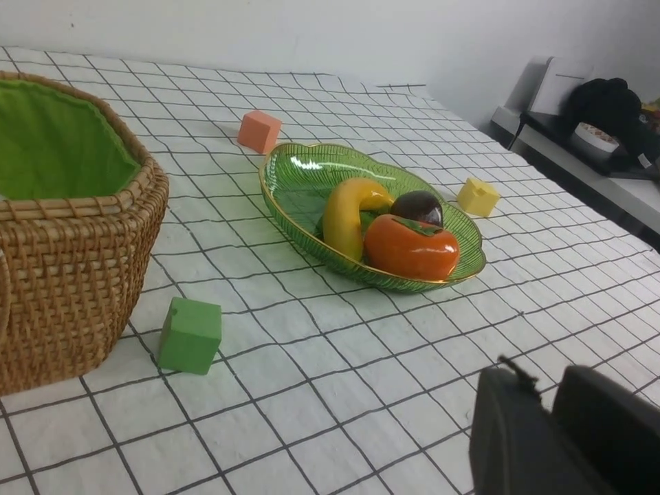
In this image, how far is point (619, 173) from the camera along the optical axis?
1.36 m

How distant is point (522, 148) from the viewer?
4.859ft

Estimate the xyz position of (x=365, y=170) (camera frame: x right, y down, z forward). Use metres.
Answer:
(0.043, -0.094, 0.761)

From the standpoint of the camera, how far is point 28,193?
1.415ft

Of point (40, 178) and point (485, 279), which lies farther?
point (485, 279)

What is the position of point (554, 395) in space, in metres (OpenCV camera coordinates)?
(0.040, 0.026, 0.112)

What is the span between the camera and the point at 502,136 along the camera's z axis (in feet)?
4.94

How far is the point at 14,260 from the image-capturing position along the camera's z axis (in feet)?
0.97

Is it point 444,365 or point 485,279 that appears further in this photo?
point 485,279

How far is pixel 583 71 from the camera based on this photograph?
5.165 feet

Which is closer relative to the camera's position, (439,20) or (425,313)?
(425,313)

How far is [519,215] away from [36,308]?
0.74 meters

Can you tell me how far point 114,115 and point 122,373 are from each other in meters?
0.17

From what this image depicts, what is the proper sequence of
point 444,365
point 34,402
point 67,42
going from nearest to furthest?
point 34,402
point 444,365
point 67,42

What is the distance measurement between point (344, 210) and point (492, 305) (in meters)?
0.19

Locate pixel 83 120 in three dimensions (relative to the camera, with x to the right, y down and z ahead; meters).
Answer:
(-0.164, -0.085, 0.409)

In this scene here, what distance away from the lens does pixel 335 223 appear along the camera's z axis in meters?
0.60

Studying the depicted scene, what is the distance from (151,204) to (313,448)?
0.633ft

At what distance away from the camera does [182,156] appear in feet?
2.23

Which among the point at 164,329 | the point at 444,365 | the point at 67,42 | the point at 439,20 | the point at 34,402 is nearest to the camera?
the point at 34,402

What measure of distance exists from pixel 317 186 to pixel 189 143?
0.16 metres

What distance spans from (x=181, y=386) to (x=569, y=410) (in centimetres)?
34.2

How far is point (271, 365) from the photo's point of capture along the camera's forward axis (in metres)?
0.46
